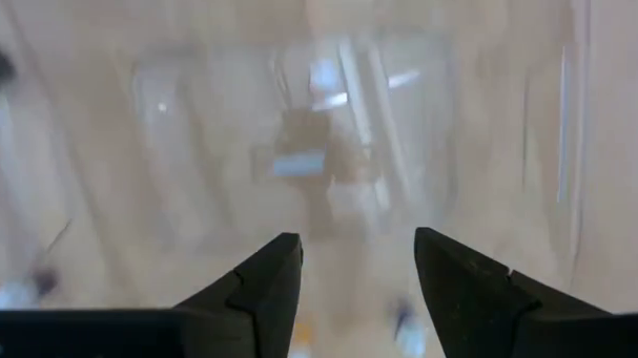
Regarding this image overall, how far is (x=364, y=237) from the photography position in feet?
0.877

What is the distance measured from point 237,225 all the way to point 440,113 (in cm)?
17.7

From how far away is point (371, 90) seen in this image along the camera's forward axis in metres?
0.246

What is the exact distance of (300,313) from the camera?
277 mm

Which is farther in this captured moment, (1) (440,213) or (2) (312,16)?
(1) (440,213)

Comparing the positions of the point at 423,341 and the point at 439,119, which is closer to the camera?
the point at 439,119

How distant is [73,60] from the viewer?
0.766ft

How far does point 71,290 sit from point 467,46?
1.144ft

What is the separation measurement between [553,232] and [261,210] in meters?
0.237

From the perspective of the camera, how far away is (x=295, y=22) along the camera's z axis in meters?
0.237

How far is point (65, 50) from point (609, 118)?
40.1cm

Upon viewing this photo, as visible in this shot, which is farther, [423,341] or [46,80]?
[423,341]

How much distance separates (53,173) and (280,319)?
25.1cm

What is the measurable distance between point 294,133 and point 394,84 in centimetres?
8.1

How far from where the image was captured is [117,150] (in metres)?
0.245

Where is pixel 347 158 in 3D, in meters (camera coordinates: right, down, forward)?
(0.021, -0.016, 0.254)

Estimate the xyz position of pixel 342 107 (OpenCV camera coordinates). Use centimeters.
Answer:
(1.7, -5.2, 24.7)

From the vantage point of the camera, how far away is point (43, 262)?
25.4 centimetres

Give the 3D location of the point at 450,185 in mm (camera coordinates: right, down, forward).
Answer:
(103, 5, 262)

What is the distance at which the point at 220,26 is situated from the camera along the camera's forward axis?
238mm

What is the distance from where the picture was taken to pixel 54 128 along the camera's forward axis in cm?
24.0
